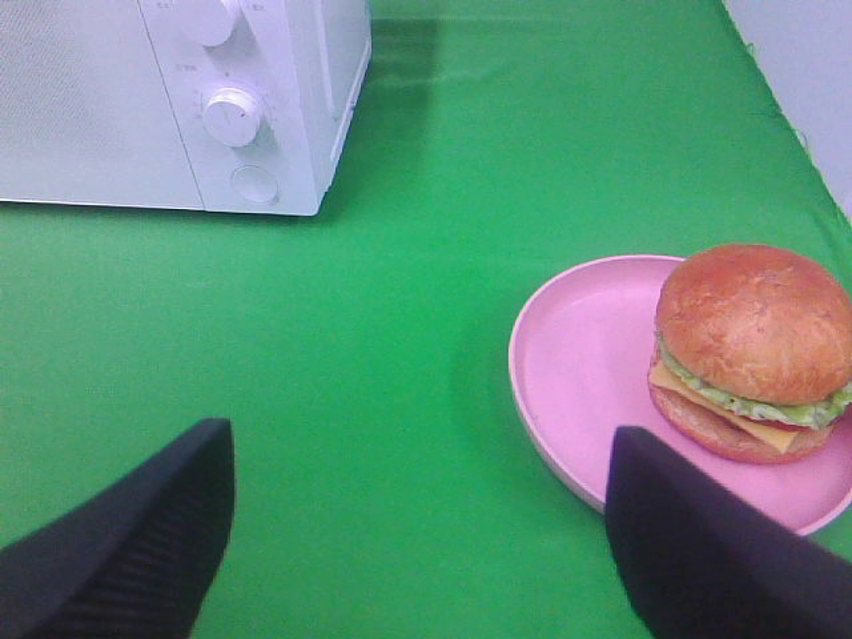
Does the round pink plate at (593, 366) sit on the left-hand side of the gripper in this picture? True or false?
False

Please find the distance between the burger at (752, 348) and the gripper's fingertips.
Distance from the claw tips to the burger at (752, 348) is estimated at 28.0 cm.

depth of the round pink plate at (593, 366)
The round pink plate at (593, 366) sits 43.6 cm from the camera.

